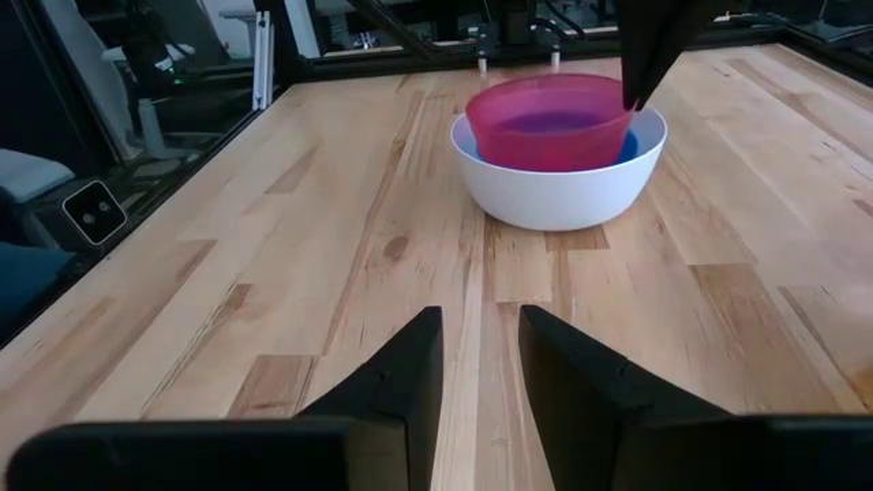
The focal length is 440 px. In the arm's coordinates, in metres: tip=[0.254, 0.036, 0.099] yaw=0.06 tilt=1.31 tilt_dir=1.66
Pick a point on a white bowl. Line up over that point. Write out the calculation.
White bowl: at (561, 184)
Spot straight below the gripper: below the image
Error right in the image ≈ 0.059 m
Error up in the image ≈ 0.178 m
Image right, in the arm's axes = (cos(yaw), sin(yaw)) = (cos(0.06), sin(0.06)) = (0.998, 0.060)
Image up, in the arm's axes = (-sin(yaw), cos(yaw)) = (-0.060, 0.998)
Move = error right × image right + error up × image up = 0.059 × (0.998, 0.060) + 0.178 × (-0.060, 0.998) = (0.048, 0.181) m
Goal = tip + move = (0.254, 0.036) + (0.048, 0.181) = (0.302, 0.217) m
Distance to move = √(0.048² + 0.181²) = 0.187 m
Already lined up (within 0.02 m)? 0.187 ≥ 0.02, so no
